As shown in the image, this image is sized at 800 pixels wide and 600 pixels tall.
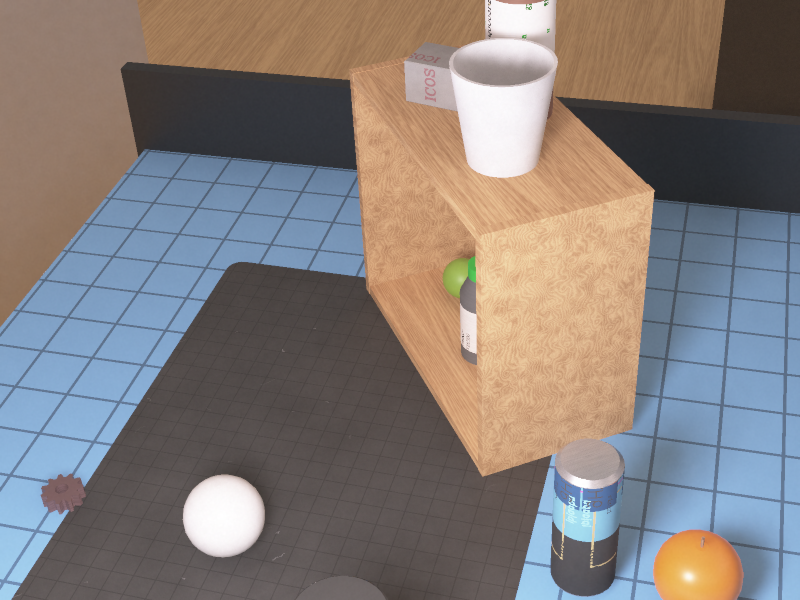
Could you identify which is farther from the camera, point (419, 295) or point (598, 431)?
point (419, 295)

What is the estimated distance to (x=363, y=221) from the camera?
128.9cm

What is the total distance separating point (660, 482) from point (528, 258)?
0.26 metres

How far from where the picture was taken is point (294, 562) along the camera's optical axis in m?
1.05

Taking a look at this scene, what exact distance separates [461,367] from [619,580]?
290mm

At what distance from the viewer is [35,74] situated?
6.825 ft

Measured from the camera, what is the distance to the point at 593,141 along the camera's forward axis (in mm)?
1063

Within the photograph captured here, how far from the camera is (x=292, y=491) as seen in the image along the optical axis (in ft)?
3.66

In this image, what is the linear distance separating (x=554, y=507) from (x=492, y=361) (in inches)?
5.45

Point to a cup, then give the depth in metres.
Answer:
[506, 110], 0.975 metres

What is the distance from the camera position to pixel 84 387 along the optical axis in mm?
1243

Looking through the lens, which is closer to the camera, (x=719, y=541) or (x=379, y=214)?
(x=719, y=541)

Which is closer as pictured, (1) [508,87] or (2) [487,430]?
(1) [508,87]

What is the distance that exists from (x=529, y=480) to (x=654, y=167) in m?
0.49

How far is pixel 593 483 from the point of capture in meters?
0.93

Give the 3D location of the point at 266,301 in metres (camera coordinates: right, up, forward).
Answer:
(-0.145, -0.002, 1.342)

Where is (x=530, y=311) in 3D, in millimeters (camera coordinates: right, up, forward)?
(108, -10, 1023)

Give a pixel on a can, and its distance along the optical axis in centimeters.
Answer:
[586, 516], 94.4 centimeters

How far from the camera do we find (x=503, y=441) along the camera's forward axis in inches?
43.38
